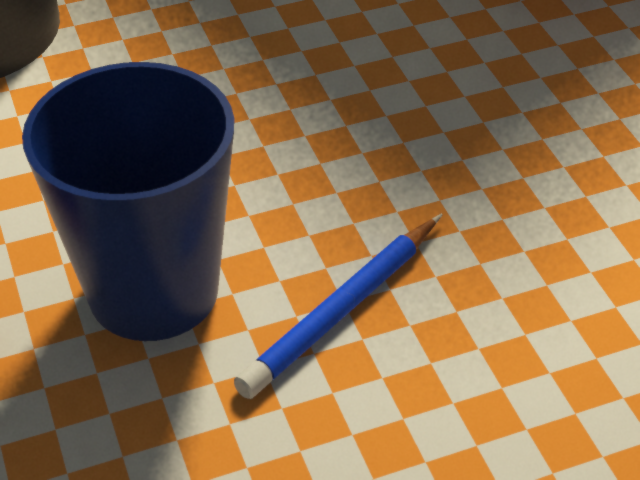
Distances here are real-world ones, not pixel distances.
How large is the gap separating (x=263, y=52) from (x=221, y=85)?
3.3cm

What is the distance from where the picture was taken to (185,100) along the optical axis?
0.469 meters

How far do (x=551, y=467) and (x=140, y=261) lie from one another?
0.168 m

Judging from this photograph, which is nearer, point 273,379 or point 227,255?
point 273,379

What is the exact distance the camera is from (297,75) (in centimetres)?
60.4

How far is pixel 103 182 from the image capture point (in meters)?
0.491

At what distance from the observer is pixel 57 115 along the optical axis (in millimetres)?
458

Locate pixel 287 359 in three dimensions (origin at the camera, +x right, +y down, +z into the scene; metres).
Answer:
(-0.013, 0.046, 0.470)

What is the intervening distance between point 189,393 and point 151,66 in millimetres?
126

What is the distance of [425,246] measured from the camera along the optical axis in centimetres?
52.2

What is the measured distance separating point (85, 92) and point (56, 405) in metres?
0.120

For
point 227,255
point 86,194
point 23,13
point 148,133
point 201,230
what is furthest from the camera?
point 23,13

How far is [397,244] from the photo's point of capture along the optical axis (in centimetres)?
50.9

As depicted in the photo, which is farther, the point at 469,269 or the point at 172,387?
the point at 469,269

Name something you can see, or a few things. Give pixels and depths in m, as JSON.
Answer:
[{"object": "cup", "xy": [129, 149], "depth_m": 0.487}]

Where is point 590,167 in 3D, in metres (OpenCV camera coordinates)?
(0.124, -0.033, 0.557)

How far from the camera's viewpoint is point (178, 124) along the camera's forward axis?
477 millimetres

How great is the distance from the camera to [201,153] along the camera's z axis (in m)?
0.478
